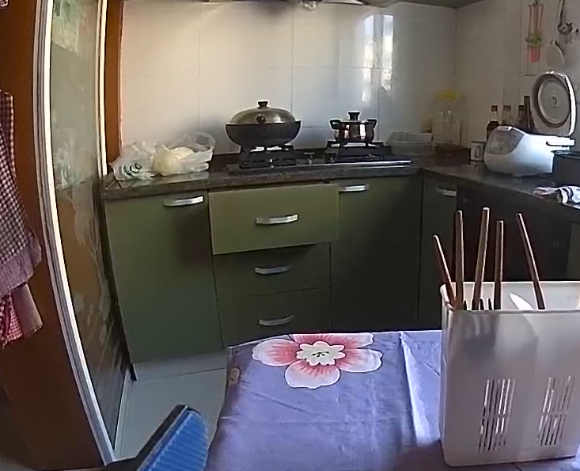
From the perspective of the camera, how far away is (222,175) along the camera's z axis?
190.2 centimetres

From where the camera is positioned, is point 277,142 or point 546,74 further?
point 277,142

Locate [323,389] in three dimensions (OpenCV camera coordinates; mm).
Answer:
(34, 175, 539)

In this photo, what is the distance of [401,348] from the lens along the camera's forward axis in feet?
2.010

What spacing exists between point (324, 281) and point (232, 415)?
151.4 cm

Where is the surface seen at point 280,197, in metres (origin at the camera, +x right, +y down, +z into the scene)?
(-0.037, -0.138, 1.781)

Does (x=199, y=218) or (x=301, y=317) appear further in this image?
(x=301, y=317)

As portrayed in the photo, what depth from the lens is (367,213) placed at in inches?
76.83

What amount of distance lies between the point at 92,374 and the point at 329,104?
5.561ft

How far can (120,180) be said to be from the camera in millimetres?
1922

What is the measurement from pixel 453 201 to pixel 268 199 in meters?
0.682

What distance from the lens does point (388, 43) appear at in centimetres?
240.7

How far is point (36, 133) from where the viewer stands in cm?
109.9

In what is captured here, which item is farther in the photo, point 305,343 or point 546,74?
point 546,74

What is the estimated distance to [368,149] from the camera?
2.184 metres

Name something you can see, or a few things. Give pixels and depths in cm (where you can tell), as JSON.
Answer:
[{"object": "utensil holder", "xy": [528, 382], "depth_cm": 34.6}, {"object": "chopsticks", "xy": [482, 258]}]

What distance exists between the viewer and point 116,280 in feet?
6.019

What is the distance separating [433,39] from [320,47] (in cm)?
64.5
